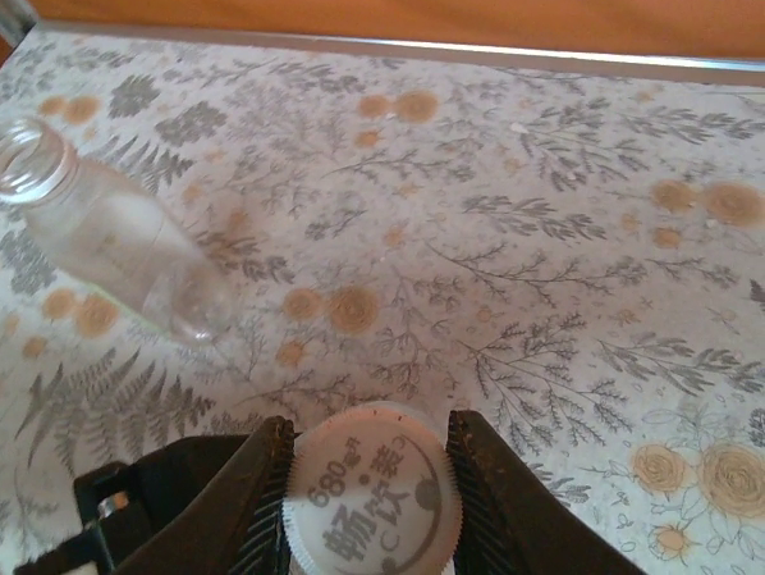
**Question:** The arm nudges the white ribbed cap at pixel column 372, row 498 directly toward the open-necked bottle at pixel column 87, row 223. In which image direction does the white ribbed cap at pixel column 372, row 498 move, left or right?
**Answer:** left

**Question:** Which direction, left or right as seen in the image, should the open-necked bottle at pixel column 87, row 223 be nudged to get it farther from the white ribbed cap at pixel column 372, row 498?
**Answer:** left

**Question:** If y increases upward from the bottom of the image, is the y of the open-necked bottle at pixel column 87, row 223 minus the y of the white ribbed cap at pixel column 372, row 498 negative or positive?
**Answer:** positive

**Question:** With only the camera's flash lighting them and equally reflective surfaces, which should I tell someone will look dimmer, the white ribbed cap at pixel column 372, row 498 or the open-necked bottle at pixel column 87, row 223?
**Answer:** the open-necked bottle

**Question:** With equal real widths, which would appear narrower in the image: the white ribbed cap at pixel column 372, row 498 or the open-necked bottle at pixel column 87, row 223?
**Answer:** the open-necked bottle

